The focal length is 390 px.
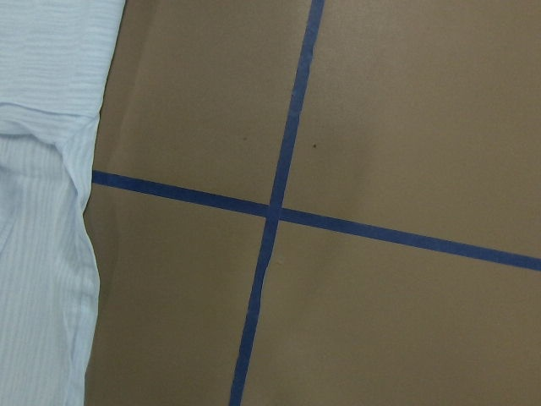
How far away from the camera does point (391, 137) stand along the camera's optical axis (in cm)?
30.5

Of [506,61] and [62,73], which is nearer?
[62,73]

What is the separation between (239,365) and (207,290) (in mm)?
63

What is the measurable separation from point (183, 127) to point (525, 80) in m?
0.273

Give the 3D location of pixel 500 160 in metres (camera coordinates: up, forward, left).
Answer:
(0.033, 0.309, -0.182)

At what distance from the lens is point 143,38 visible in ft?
0.979

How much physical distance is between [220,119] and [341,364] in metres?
0.212

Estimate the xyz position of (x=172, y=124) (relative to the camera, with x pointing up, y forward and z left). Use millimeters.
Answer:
(59, 299, 76)

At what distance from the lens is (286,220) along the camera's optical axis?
30.2 cm

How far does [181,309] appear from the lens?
0.298 m

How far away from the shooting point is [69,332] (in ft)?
0.954

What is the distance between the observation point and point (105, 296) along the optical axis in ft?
0.971

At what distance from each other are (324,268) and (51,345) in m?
0.214

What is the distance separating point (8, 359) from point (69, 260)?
8.9cm

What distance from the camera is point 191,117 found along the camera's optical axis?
29.9 cm

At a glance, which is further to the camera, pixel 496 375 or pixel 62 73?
pixel 496 375

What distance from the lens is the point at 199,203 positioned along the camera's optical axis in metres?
0.299

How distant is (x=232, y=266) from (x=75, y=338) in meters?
0.128

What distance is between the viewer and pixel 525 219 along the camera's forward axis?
31.0 centimetres

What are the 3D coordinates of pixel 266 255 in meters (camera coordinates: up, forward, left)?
(-0.041, 0.301, 0.004)
